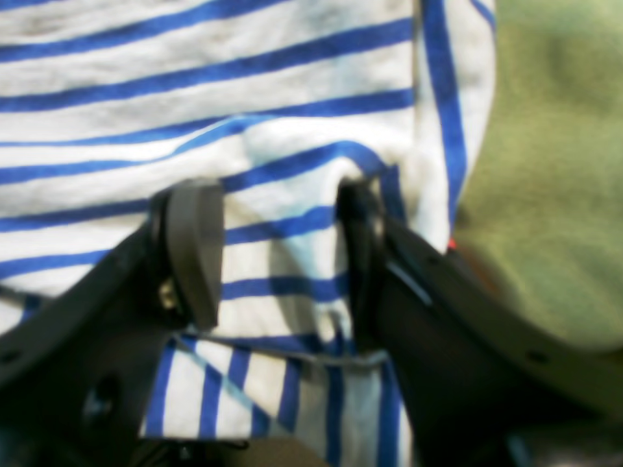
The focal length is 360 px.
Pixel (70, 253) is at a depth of 4.9 in.
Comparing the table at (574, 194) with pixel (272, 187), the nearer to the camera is pixel (272, 187).
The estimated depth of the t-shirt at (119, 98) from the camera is 5.1 in.
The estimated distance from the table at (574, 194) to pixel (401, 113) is 2.7 in.
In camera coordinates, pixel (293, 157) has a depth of 4.1 in.
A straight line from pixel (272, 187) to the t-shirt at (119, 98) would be 3.0 in long.
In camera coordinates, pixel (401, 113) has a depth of 4.6 in.
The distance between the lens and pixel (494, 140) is 5.4 in.
